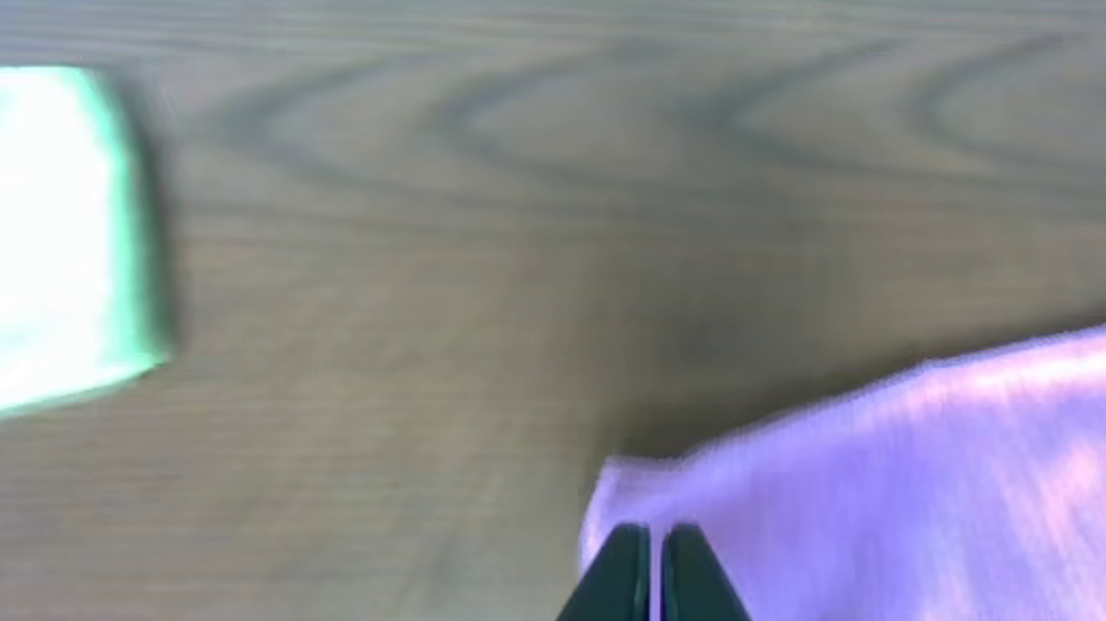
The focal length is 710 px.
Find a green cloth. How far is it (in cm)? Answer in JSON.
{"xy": [57, 310], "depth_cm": 23.7}
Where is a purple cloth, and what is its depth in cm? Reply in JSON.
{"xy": [1033, 522], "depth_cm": 24.4}
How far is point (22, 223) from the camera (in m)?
0.245
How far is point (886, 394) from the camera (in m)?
0.260
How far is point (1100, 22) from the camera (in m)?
0.334
